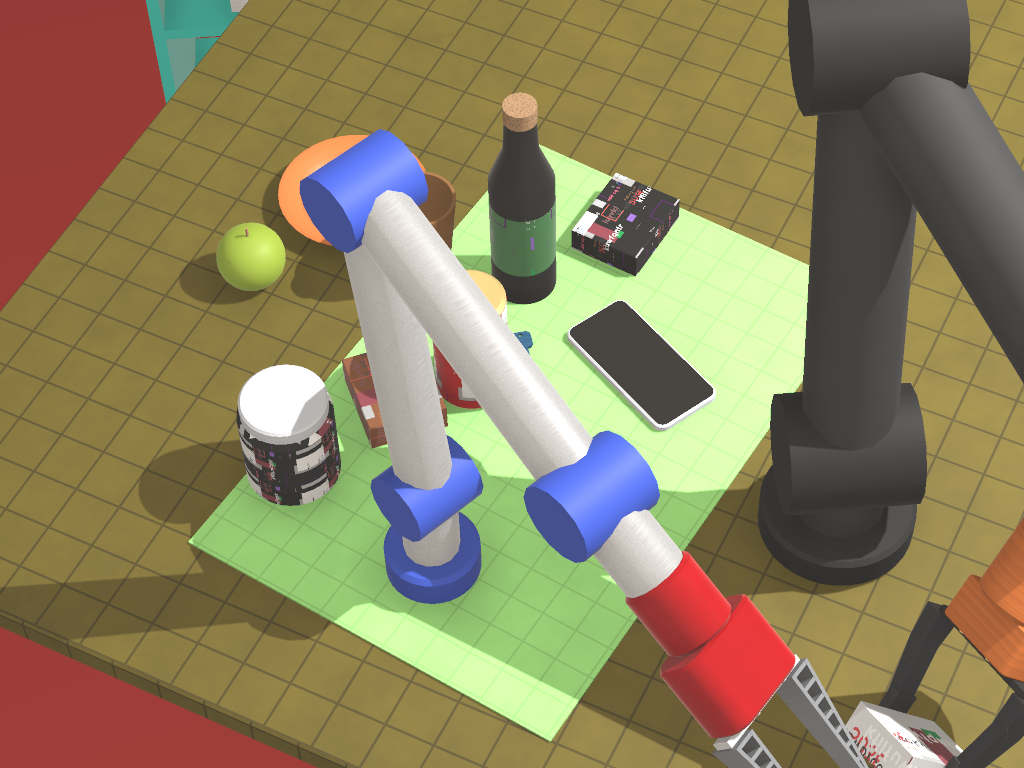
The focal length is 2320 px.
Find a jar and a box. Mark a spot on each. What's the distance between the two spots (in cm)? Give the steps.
Jar: at (288, 435), depth ≈ 192.8 cm
Box: at (625, 224), depth ≈ 216.2 cm
Gap in the image plane ≈ 34.9 cm
Depth gap = 216.2 - 192.8 = 23.4 cm
Total distance = √(gap in the image plane² + depth gap²) = √(34.9² + 23.4²) = 42.0 cm
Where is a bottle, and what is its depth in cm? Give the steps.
Position in the image: (522, 207)
Opposite edges: (488, 199), (555, 199)
Apparent size = 555 - 488 = 67 px
True size ≈ 5.9 cm
Distance = focal length × true size / apparent size = 2320 × 5.9 / 67 = 204.3 cm
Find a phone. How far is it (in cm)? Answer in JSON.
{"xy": [641, 365], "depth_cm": 208.5}
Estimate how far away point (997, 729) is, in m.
1.66
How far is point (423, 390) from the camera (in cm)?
176.8
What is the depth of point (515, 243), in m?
2.07
